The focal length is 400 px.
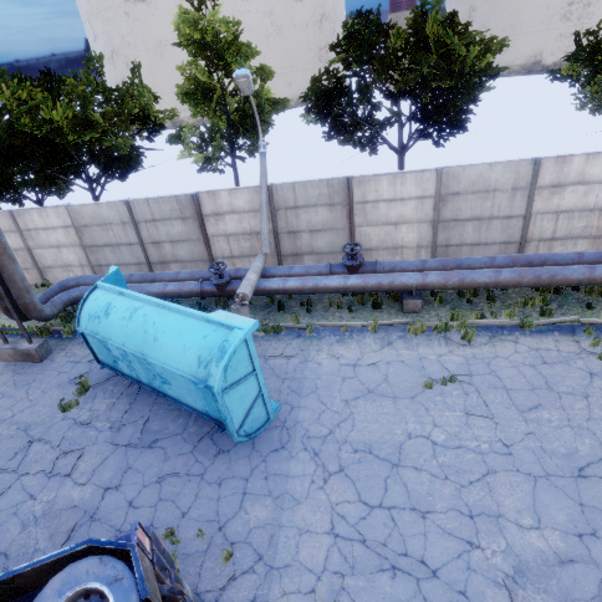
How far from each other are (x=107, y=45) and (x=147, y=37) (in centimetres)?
1074

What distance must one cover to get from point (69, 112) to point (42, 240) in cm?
558

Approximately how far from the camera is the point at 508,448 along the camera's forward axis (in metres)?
8.58

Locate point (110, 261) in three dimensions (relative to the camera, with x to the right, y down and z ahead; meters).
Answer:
(-8.52, -1.73, 17.04)

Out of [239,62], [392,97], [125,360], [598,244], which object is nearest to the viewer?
[125,360]

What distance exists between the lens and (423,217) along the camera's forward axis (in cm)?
1454

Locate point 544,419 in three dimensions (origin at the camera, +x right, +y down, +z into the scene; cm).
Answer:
(525, 260, 913)

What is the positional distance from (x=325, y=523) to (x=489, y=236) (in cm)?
1144

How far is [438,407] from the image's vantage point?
31.7ft

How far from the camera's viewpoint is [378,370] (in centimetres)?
1097

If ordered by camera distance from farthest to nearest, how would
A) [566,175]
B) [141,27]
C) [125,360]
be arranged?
[141,27]
[566,175]
[125,360]

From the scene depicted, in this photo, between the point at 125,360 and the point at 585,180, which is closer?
the point at 125,360

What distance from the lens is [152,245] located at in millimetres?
16337

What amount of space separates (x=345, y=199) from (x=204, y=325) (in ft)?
26.4

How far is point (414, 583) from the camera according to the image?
6531 millimetres

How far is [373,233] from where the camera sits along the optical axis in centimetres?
1505

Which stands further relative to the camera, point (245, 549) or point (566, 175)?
point (566, 175)

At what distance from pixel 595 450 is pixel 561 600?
128 inches

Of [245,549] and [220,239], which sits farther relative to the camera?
[220,239]

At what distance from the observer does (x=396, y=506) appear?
766 cm

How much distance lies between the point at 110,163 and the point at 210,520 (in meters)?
16.9

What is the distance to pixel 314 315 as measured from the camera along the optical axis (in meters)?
13.6

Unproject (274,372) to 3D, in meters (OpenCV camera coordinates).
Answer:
(-0.80, 2.04, 11.27)
